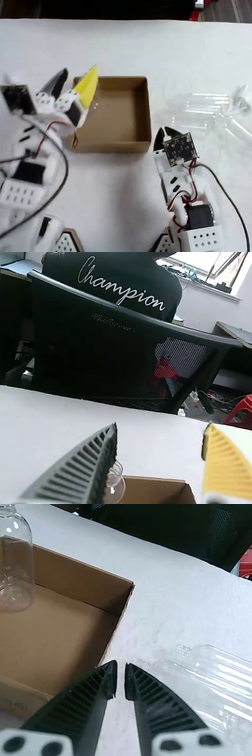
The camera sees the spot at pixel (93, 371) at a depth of 70 cm.
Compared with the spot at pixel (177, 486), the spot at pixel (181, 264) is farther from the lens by 185 cm.
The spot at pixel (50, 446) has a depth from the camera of 39 cm.
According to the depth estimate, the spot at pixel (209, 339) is 60 cm from the camera.
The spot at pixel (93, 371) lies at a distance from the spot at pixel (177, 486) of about 45 cm.
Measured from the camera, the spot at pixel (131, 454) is 39 cm away.
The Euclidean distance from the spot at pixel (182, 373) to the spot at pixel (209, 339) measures 12 cm.
